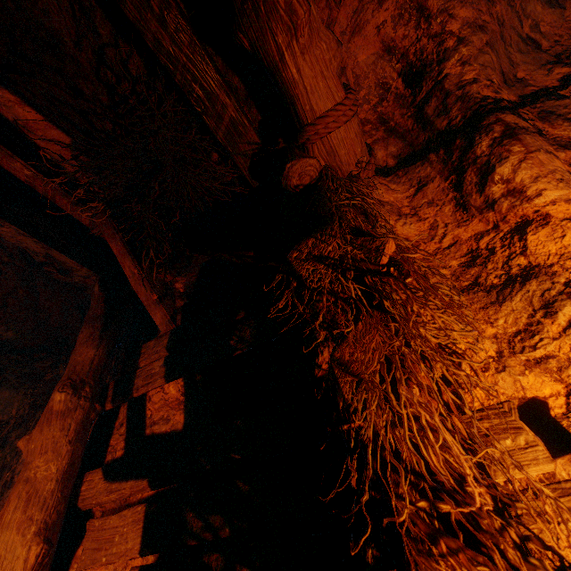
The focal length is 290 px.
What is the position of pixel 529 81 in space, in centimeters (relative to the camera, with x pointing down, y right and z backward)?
(-147, 176, -206)

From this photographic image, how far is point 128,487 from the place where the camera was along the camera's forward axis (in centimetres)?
191

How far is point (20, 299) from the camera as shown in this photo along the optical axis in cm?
354

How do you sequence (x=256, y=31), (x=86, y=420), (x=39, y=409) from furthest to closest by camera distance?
(x=39, y=409) → (x=86, y=420) → (x=256, y=31)

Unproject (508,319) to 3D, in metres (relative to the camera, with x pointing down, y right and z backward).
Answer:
(0.19, 1.20, -1.54)

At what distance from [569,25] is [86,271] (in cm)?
496

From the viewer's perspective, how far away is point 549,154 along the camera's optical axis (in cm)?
168

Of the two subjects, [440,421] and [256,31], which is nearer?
[440,421]

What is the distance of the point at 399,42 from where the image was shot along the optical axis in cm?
205

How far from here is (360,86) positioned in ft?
7.33

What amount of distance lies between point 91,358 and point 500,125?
3597mm

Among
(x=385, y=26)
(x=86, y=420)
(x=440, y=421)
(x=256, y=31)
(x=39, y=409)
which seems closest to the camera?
(x=440, y=421)

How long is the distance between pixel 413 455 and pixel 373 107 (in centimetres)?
241

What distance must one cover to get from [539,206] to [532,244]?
0.69 ft

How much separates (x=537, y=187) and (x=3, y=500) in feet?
17.3

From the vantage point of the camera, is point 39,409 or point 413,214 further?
point 39,409

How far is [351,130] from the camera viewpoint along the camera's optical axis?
1875 mm

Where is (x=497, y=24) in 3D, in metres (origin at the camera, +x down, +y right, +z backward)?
(-1.80, 1.46, -1.97)

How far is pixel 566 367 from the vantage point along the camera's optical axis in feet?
4.39

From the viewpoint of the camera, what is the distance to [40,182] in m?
2.38

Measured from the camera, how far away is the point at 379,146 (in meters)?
2.26

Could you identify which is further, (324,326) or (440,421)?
(324,326)

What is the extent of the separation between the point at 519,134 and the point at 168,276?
114 inches
